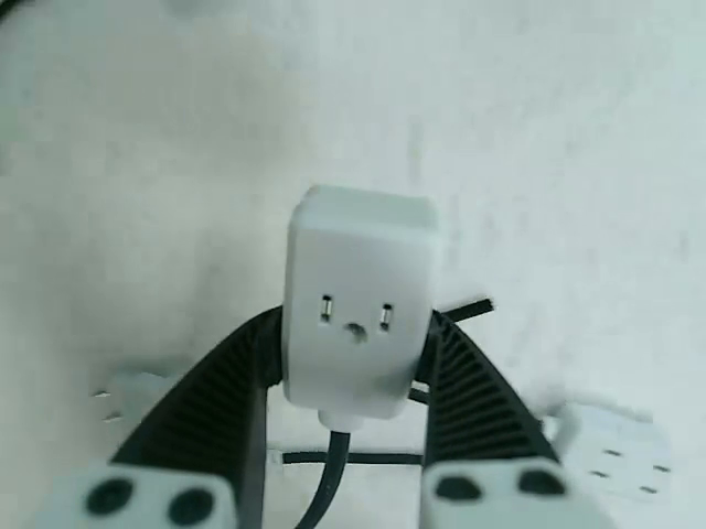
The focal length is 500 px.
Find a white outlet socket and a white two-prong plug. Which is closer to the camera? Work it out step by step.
White outlet socket: at (360, 298), depth ≈ 11.2 cm
White two-prong plug: at (122, 393), depth ≈ 23.4 cm
Comparison: 11.2 < 23.4
Answer: white outlet socket
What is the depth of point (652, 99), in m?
0.175
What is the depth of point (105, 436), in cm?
24.3
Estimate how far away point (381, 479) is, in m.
0.241
